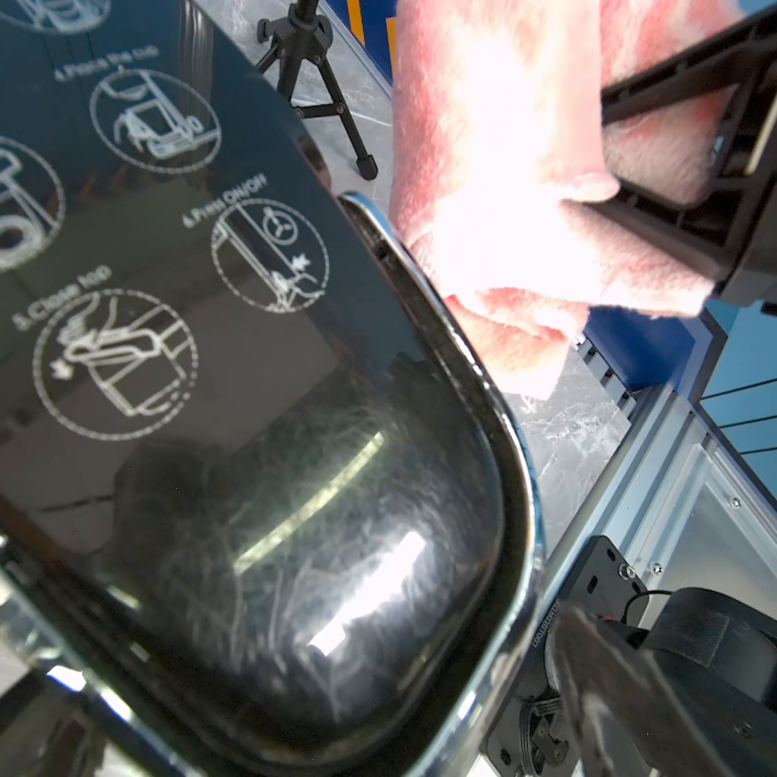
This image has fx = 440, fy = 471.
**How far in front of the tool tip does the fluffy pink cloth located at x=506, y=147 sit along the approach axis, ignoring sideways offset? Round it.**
~9 cm

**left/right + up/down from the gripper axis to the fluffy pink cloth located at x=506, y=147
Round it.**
right by 5 cm, up by 9 cm

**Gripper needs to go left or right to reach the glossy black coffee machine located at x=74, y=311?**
left

